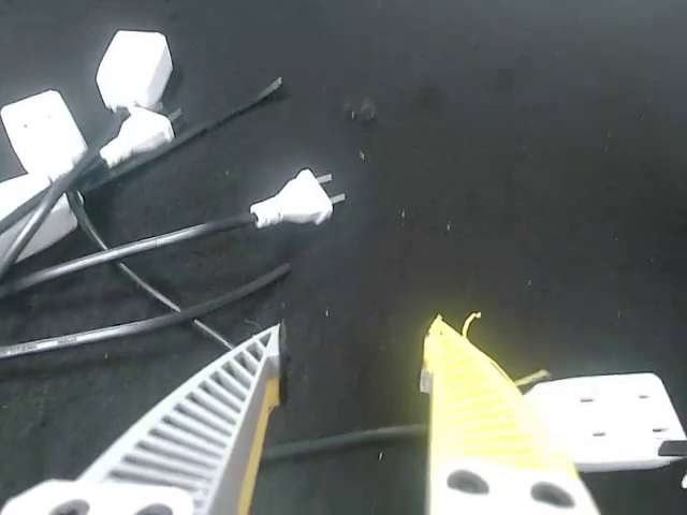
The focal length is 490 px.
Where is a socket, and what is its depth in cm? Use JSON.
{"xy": [601, 422], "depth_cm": 17.1}
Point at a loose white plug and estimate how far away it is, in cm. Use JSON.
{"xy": [293, 201], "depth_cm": 22.8}
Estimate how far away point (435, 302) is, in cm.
22.1
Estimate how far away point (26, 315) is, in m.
0.21
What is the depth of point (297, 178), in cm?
24.0
